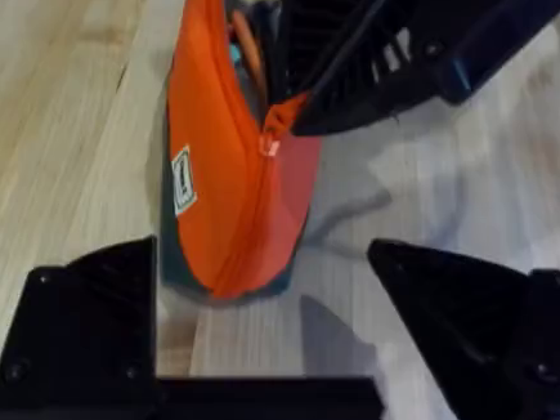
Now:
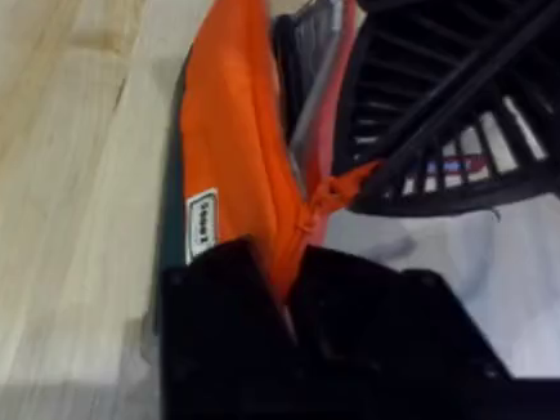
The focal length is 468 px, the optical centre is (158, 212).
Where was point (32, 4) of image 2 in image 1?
[48, 9]
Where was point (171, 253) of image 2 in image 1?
[166, 206]
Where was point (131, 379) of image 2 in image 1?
hidden
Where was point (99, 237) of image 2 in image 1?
[99, 195]
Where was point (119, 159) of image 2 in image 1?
[118, 131]
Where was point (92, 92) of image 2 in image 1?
[96, 77]
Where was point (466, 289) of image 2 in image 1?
[439, 237]
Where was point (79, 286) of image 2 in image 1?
[80, 234]
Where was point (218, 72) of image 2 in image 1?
[187, 39]
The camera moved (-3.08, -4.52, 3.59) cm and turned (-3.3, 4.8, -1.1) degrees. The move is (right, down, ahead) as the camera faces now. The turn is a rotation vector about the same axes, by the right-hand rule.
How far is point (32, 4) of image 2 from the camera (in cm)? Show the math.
In image 1: (48, 9)
Lens distortion: small
Corrected for the turn = (48, 9) rotated by (3.3, -4.8, 1.1) degrees = (6, -32)
Shift in y = -32 − 4 = -36 px
Pixels from centre = -32 − 212 = -244 px
Depth = (focal length × move down − pixels from centre × move ahead) ÷ shift = (468 × (-4.52) − (-244) × 3.59) ÷ (-36) = (-2115.36 − (-875.96)) ÷ (-36) = -1239.4 ÷ (-36) = 34.4 cm
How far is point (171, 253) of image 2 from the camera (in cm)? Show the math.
In image 1: (166, 206)
Lens distortion: small
Corrected for the turn = (166, 206) rotated by (3.3, -4.8, 1.1) degrees = (127, 179)
Shift in y = 179 − 253 = -74 px
Pixels from centre = 179 − 212 = -33 px
Depth = (focal length × move down − pixels from centre × move ahead) ÷ shift = (468 × (-4.52) − (-33) × 3.59) ÷ (-74) = (-2115.36 − (-118.47)) ÷ (-74) = -1996.89 ÷ (-74) = 27.0 cm
